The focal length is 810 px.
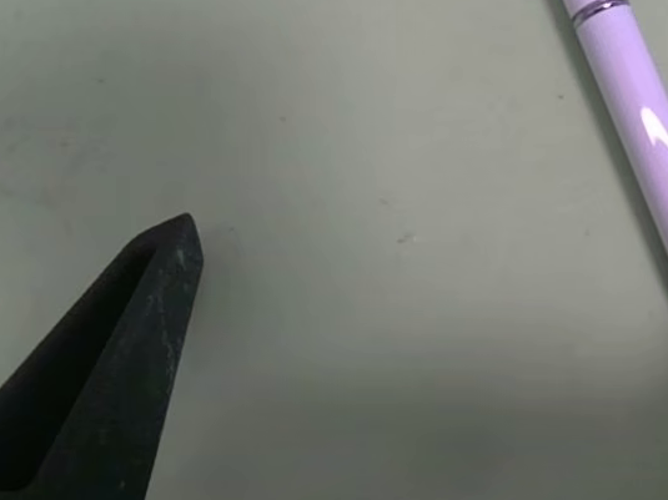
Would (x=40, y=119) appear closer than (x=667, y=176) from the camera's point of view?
No

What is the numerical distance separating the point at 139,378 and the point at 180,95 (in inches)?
2.22

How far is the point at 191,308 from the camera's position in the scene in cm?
12.5

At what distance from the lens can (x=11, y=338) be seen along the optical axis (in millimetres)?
138

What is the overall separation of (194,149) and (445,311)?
0.160ft

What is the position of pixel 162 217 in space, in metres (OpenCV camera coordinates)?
(-0.027, -0.005, 0.135)

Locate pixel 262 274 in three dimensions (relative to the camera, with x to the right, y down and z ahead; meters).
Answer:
(-0.011, 0.004, 0.132)

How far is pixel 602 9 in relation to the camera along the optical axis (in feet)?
0.393

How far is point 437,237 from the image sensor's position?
128 millimetres

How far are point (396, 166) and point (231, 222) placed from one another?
0.092ft

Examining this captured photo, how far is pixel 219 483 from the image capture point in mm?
130

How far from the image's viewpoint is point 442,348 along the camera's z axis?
0.415 ft

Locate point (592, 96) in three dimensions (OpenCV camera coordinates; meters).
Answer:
(0.042, -0.025, 0.126)

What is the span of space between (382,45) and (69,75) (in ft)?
0.172

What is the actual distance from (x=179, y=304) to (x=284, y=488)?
0.035 meters

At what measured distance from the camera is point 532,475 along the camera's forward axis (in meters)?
0.122

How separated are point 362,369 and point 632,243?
47 mm

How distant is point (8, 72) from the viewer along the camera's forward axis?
0.142 m

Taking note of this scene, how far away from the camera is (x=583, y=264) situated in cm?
12.4
